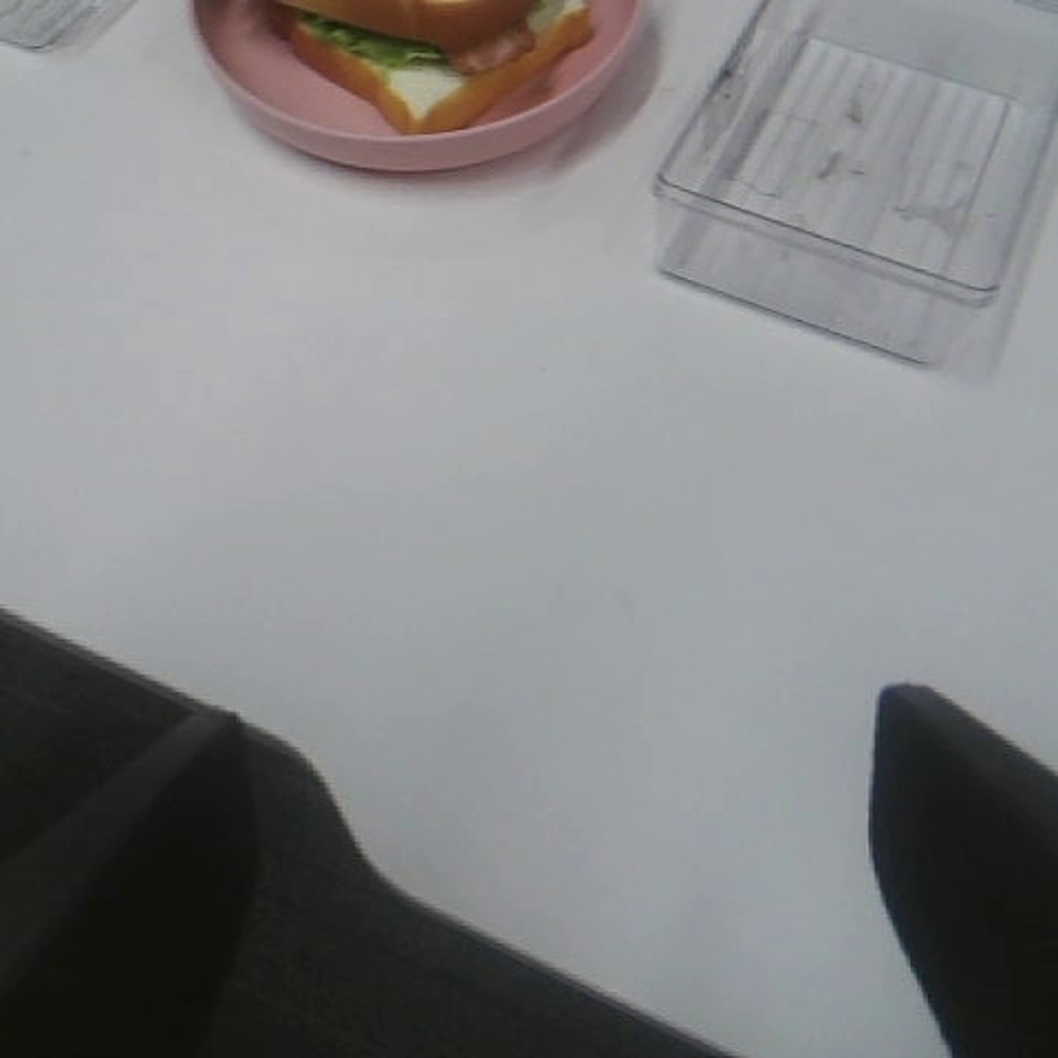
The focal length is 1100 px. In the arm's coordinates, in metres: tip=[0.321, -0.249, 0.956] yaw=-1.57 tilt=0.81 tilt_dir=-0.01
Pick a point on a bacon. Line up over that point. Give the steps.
Bacon: at (510, 45)
Spot straight below the gripper: (518, 923)
Gap right in the picture ≈ -0.007 m
Gap up in the picture ≈ 0.354 m
Picture right, in the arm's axes = (cos(yaw), sin(yaw)) = (cos(-1.57), sin(-1.57)) = (0.001, -1.000)
Picture up, in the arm's axes = (-sin(yaw), cos(yaw)) = (1.000, 0.001)
Move = gap right × picture right + gap up × picture up = -0.007 × (0.001, -1.000) + 0.354 × (1.000, 0.001) = (0.354, 0.007) m
Target = tip + move = (0.321, -0.249) + (0.354, 0.007) = (0.675, -0.242) m
Distance to move = √(0.354² + 0.007²) = 0.354 m
Lined up before moving (within 0.02 m)? 0.354 ≥ 0.02, so no
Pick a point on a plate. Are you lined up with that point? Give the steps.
Plate: at (278, 93)
Spot straight below the gripper: (518, 923)
Gap right in the picture ≈ -0.110 m
Gap up in the picture ≈ 0.349 m
Picture right, in the arm's axes = (cos(yaw), sin(yaw)) = (cos(-1.57), sin(-1.57)) = (0.001, -1.000)
Picture up, in the arm's axes = (-sin(yaw), cos(yaw)) = (1.000, 0.001)
Move = gap right × picture right + gap up × picture up = -0.110 × (0.001, -1.000) + 0.349 × (1.000, 0.001) = (0.349, 0.110) m
Target = tip + move = (0.321, -0.249) + (0.349, 0.110) = (0.670, -0.139) m
Distance to move = √(0.349² + 0.110²) = 0.366 m
Lined up (within 0.02 m)? 0.366 ≥ 0.02, so no
